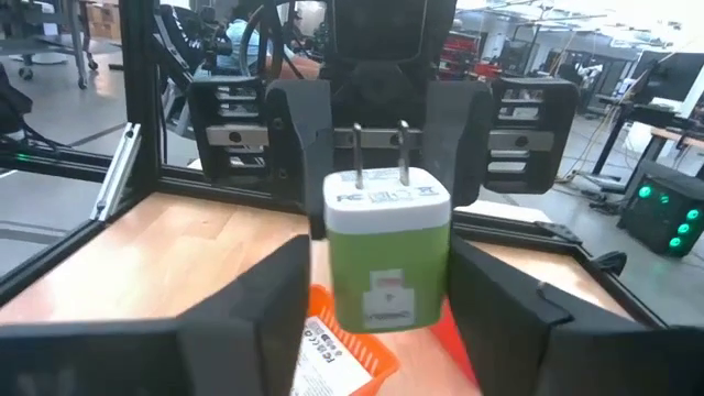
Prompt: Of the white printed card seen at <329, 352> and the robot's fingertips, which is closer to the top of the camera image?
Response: The robot's fingertips

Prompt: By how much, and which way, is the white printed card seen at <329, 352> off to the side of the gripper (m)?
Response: Left by 0.029m

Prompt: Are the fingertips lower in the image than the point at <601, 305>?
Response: No

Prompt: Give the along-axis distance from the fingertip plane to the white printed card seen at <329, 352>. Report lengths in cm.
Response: 13.8cm

